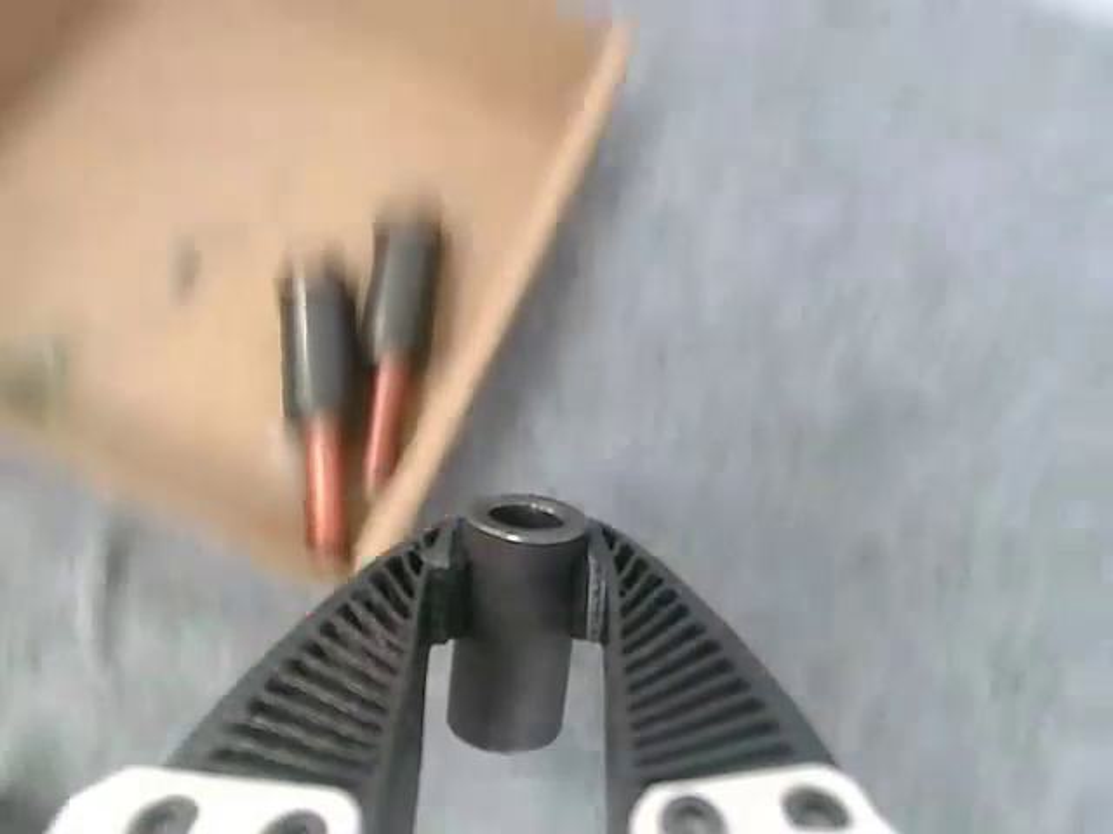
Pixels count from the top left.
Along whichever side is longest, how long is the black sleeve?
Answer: Around 3.8cm.
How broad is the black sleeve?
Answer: Around 1.7cm.
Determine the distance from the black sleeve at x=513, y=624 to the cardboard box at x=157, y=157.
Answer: Around 20.1cm.
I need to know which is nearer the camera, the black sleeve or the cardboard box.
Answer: The black sleeve.
